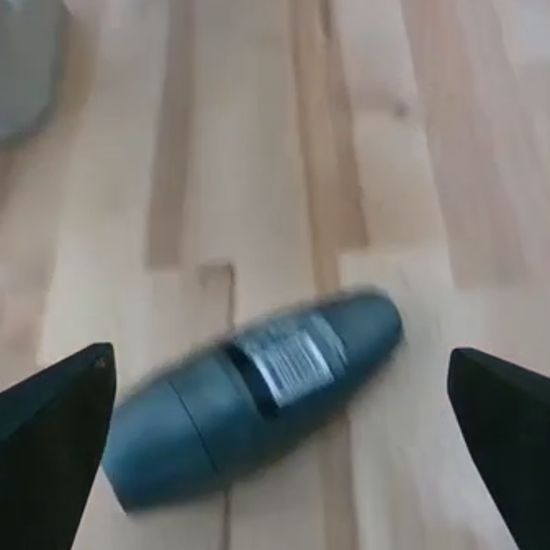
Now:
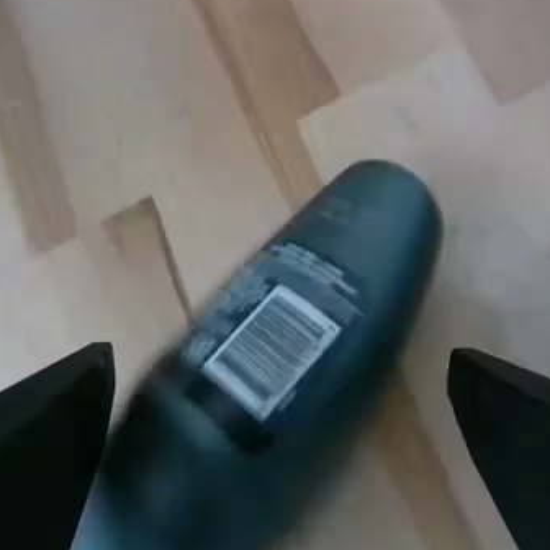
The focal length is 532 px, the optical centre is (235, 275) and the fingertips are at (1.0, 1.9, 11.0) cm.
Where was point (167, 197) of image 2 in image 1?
[244, 266]
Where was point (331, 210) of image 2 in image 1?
[340, 308]
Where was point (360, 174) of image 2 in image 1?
[364, 299]
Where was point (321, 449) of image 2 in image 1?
[297, 435]
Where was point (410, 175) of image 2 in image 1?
[392, 306]
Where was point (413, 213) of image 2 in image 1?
[387, 326]
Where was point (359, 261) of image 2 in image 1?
[350, 337]
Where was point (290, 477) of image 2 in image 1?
[277, 441]
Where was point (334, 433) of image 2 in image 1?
[307, 428]
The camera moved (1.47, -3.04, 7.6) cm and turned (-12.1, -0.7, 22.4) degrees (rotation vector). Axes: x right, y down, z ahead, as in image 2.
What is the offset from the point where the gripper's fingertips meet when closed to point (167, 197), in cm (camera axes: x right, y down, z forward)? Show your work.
Match in image 1: (244, 266)
Lens distortion: small
Without the rotation = (244, 266) rotated by (12.1, 0.7, -22.4) degrees = (224, 150)
Shift in x = 224 - 167 = 57 px
Pixels from centre = 224 - 235 = -11 px
Depth = (focal length * move right - pixels from centre * move ahead) / shift = (532 * 1.47 - (-11) * 7.6) / 57 = (782.04 - (-83.6)) / 57 = 865.64 / 57 = 15.2 cm
Right of the camera = (x - centre x) * depth / focal length = (167 - 235) * 15.2 / 532 = -1.9 cm
Down from the camera = (y - centre y) * depth / focal length = (197 - 275) * 15.2 / 532 = -2.2 cm
From the fingertips = (right, down, depth) - fingertips = (-1.9, -2.2, 15.2) - (1.0, 1.9, 11.0) = (-2.9, -4.1, 4.2) cm
Is that point where the fingertips would close? no
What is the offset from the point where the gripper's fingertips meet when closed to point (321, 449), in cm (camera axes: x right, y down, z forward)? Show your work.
Match in image 1: (297, 435)
Lens distortion: small
Without the rotation = (297, 435) rotated by (12.1, 0.7, -22.4) degrees = (334, 286)
Shift in y = 286 - 449 = -163 px
Pixels from centre = 286 - 275 = 11 px
Depth = (focal length * move down - pixels from centre * move ahead) / shift = (532 * (-3.04) - 11 * 7.6) / (-163) = (-1617.28 - 83.6) / (-163) = -1700.88 / (-163) = 10.4 cm
Right of the camera = (x - centre x) * depth / focal length = (321 - 235) * 10.4 / 532 = 1.7 cm
Down from the camera = (y - centre y) * depth / focal length = (449 - 275) * 10.4 / 532 = 3.4 cm
From the fingertips = (right, down, depth) - fingertips = (1.7, 3.4, 10.4) - (1.0, 1.9, 11.0) = (0.7, 1.5, -0.6) cm
Is that point where the fingertips would close? maybe
